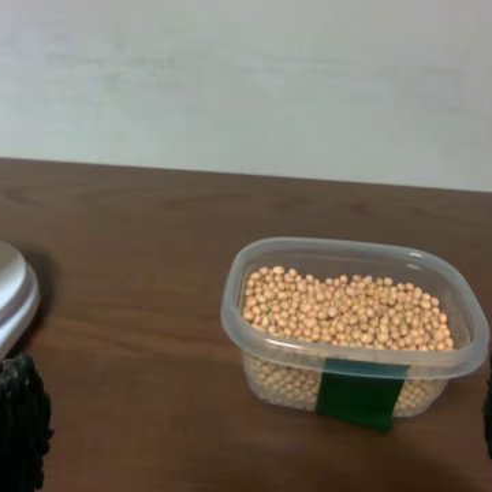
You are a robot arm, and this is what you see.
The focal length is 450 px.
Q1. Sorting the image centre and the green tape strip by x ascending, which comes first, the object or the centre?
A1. the centre

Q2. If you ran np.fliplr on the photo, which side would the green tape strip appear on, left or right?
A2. left

